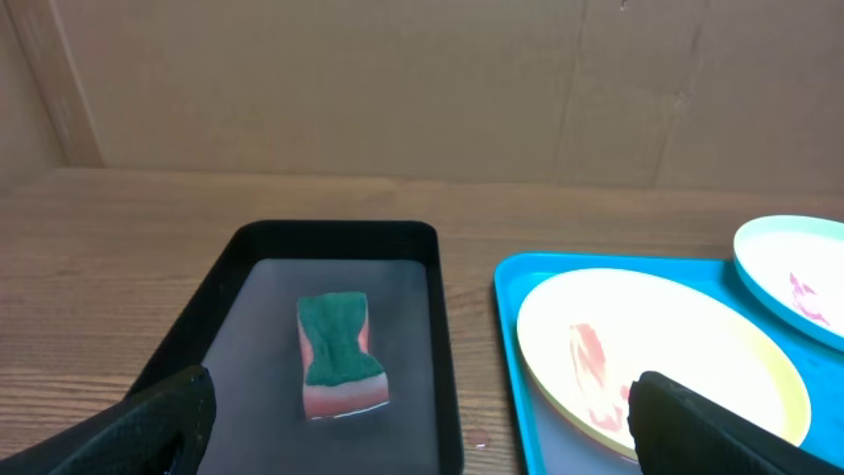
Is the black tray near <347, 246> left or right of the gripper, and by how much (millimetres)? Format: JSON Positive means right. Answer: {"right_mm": -75}
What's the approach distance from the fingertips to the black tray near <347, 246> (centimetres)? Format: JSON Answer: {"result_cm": 30.6}
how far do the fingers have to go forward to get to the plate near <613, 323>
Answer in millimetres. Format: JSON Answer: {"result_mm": 212}
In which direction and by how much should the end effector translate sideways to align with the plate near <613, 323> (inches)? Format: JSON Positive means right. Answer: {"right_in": 6.1}
